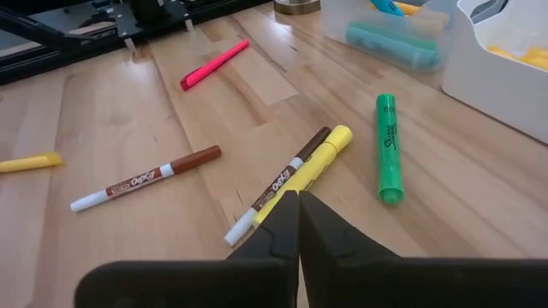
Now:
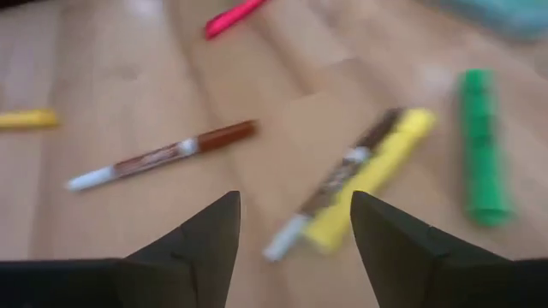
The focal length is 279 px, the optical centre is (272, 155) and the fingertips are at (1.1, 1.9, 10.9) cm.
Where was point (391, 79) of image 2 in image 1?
[326, 107]
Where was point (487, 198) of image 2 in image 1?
[387, 182]
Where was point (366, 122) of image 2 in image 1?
[305, 139]
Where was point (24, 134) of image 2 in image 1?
[33, 174]
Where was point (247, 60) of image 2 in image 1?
[216, 102]
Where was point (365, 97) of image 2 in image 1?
[305, 122]
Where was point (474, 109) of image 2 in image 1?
[383, 121]
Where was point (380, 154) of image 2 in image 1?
[312, 159]
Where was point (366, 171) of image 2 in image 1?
[300, 172]
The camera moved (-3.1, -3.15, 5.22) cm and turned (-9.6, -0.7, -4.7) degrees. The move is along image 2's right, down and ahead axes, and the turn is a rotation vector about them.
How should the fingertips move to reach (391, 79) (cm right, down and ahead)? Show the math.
In image 1: (326, 107)
Lens distortion: small
Corrected for the turn = (326, 107) rotated by (9.6, 0.7, 4.7) degrees = (338, 62)
Disparity in x = 338 - 391 = -53 px
Pixels from centre = 338 - 272 = 66 px
Depth = (focal length * move right - pixels from centre * move ahead) / disparity = (279 * (-3.1) - 66 * 5.22) / (-53) = (-864.9 - 344.52) / (-53) = -1209.42 / (-53) = 22.8 cm
Right of the camera = (x - centre x) * depth / focal length = (391 - 272) * 22.8 / 279 = 9.7 cm
Down from the camera = (y - centre y) * depth / focal length = (79 - 155) * 22.8 / 279 = -6.2 cm
From the fingertips = (right, down, depth) - fingertips = (9.7, -6.2, 22.8) - (1.1, 1.9, 10.9) = (8.6, -8.1, 11.9) cm
Is that point where the fingertips would close? no
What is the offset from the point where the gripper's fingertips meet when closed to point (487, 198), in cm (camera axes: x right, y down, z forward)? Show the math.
In image 1: (387, 182)
Lens distortion: small
Corrected for the turn = (387, 182) rotated by (9.6, 0.7, 4.7) degrees = (390, 145)
Disparity in x = 390 - 487 = -97 px
Pixels from centre = 390 - 272 = 118 px
Depth = (focal length * move right - pixels from centre * move ahead) / disparity = (279 * (-3.1) - 118 * 5.22) / (-97) = (-864.9 - 615.96) / (-97) = -1480.86 / (-97) = 15.3 cm
Right of the camera ~ 12.0 cm
Down from the camera ~ 2.4 cm
From the fingertips = (right, down, depth) - fingertips = (12.0, 2.4, 15.3) - (1.1, 1.9, 10.9) = (10.9, 0.5, 4.4) cm
Is that point where the fingertips would close? no
